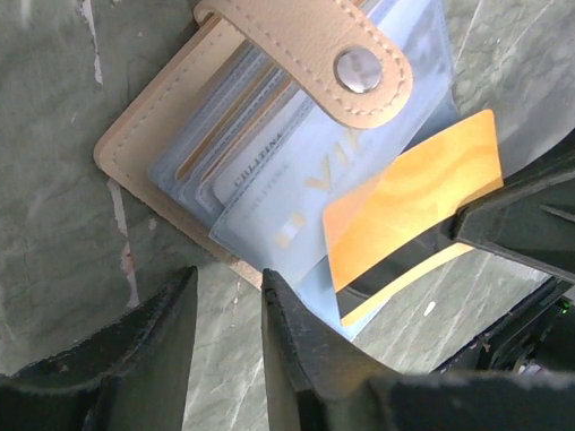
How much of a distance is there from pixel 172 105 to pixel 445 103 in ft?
0.416

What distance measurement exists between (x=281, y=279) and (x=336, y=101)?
0.048 metres

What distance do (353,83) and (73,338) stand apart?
10.0 centimetres

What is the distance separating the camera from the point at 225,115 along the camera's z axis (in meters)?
0.116

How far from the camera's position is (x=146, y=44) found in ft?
0.361

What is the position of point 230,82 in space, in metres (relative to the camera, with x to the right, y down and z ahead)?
(-0.014, -0.032, 0.115)

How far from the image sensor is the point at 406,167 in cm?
17.6

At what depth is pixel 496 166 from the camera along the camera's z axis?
7.86 inches

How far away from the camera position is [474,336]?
0.378 metres

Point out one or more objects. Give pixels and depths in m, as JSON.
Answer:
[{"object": "pale card", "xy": [300, 178], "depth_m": 0.135}, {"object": "orange card", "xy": [413, 195], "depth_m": 0.182}]

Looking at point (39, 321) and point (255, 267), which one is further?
point (255, 267)

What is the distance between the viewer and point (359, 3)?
0.120 metres

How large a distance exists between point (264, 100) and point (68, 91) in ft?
0.147

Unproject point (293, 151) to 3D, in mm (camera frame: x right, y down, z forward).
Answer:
(1, -17, 129)

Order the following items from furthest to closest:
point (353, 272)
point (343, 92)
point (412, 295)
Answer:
point (412, 295) > point (353, 272) > point (343, 92)

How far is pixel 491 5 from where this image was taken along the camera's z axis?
0.646 feet

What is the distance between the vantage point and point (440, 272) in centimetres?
27.6
